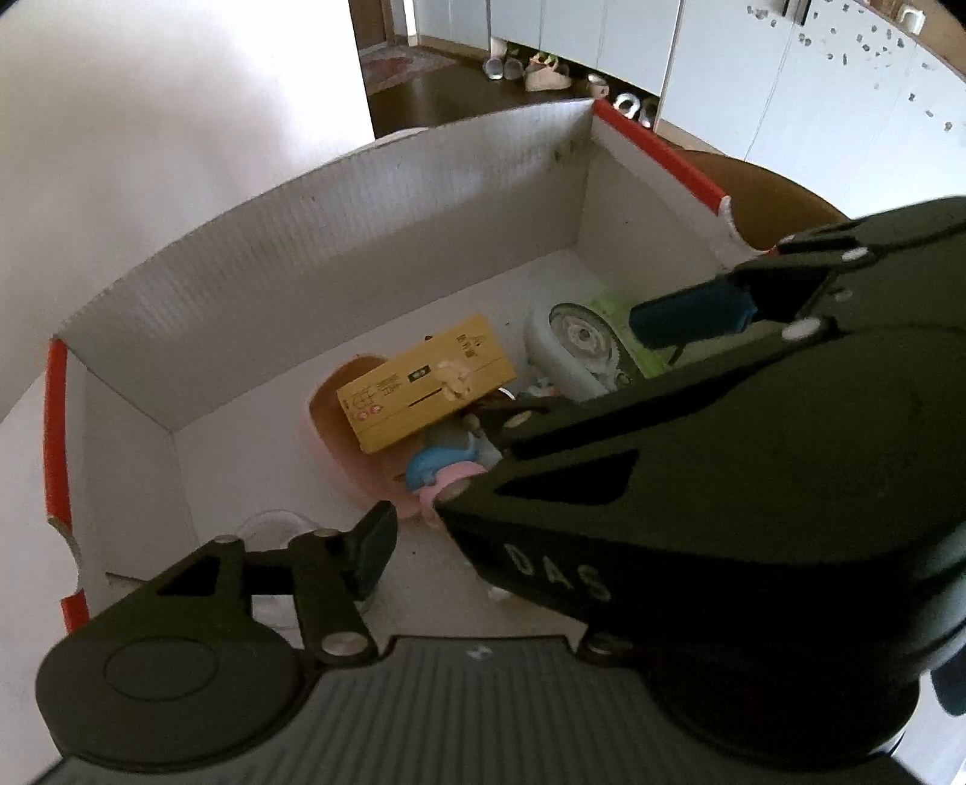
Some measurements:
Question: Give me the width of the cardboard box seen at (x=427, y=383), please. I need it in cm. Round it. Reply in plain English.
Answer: Width-wise, the cardboard box seen at (x=427, y=383) comes in at 3 cm.

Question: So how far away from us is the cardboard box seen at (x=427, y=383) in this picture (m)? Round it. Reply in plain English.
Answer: Looking through the camera, the cardboard box seen at (x=427, y=383) is about 0.18 m away.

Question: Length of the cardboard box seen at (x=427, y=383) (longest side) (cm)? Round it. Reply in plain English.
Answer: In real life, the cardboard box seen at (x=427, y=383) is about 7 cm long.

